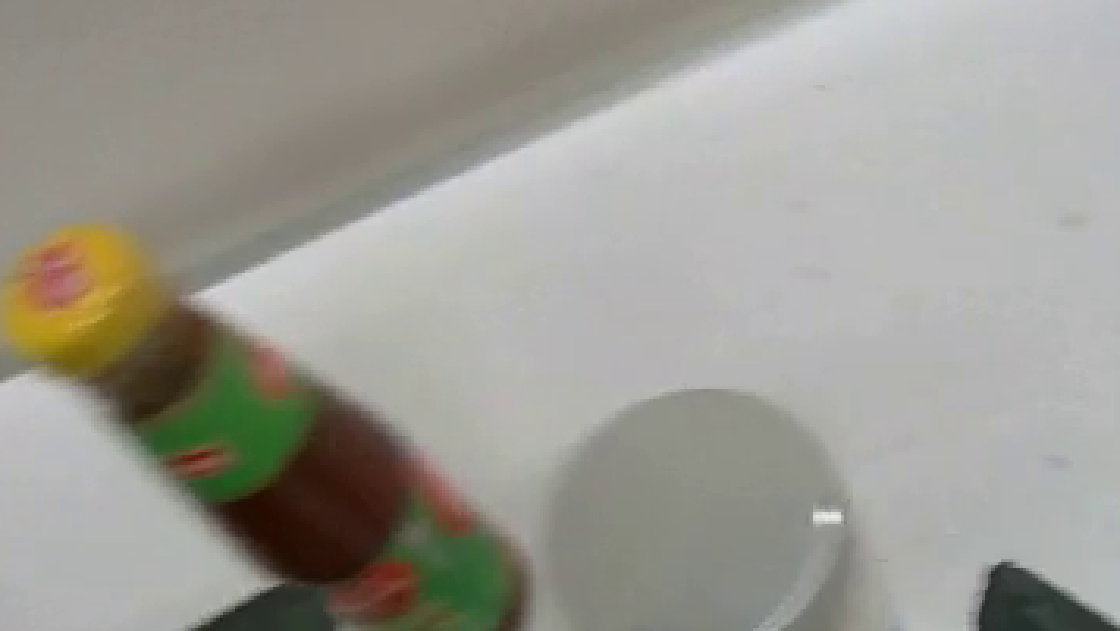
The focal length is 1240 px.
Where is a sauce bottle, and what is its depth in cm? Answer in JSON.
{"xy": [293, 469], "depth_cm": 29.3}
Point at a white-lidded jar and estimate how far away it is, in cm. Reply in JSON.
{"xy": [710, 569], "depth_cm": 22.5}
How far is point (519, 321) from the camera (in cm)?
46.7
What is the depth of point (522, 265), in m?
0.479
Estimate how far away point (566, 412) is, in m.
0.440
